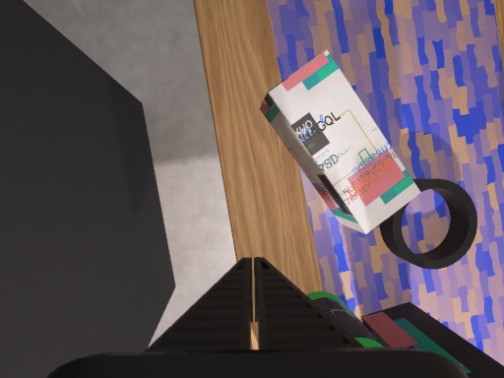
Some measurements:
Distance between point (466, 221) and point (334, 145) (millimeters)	183
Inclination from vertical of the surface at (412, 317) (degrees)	0
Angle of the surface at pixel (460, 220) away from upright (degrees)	0
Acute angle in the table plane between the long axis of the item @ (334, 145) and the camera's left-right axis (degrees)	54
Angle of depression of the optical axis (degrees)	84
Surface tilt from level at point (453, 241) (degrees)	90
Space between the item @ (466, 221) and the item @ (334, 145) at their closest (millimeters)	8
